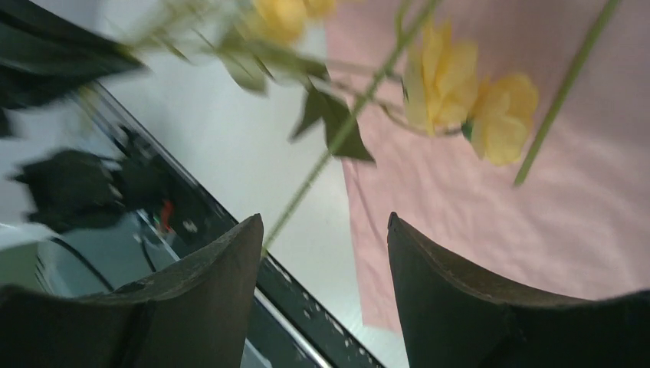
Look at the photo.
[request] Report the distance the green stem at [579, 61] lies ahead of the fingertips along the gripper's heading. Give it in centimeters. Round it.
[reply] 11 cm
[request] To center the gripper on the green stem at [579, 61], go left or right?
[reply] Right
